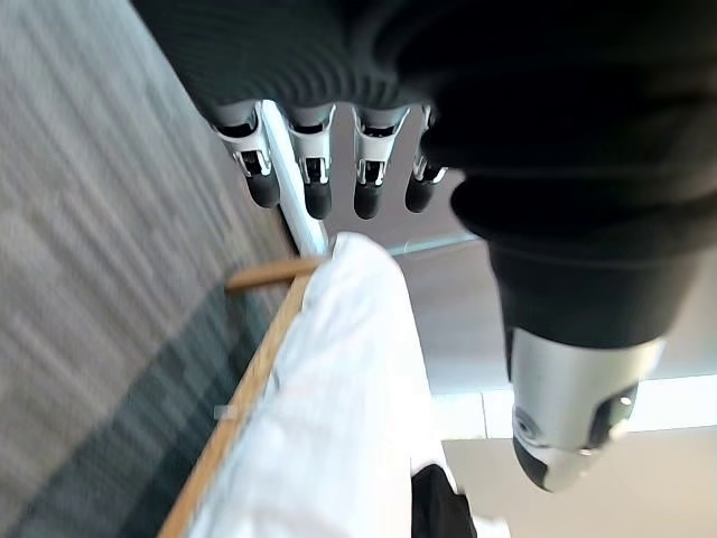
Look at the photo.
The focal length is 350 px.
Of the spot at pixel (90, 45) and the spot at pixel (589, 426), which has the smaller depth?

The spot at pixel (589, 426)

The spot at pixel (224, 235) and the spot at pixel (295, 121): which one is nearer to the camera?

The spot at pixel (295, 121)

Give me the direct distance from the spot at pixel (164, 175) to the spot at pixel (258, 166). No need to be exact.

32 inches

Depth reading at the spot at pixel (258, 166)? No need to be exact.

6 inches

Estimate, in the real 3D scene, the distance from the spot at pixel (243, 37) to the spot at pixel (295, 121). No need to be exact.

3 inches

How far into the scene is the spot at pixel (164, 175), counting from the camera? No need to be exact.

32 inches

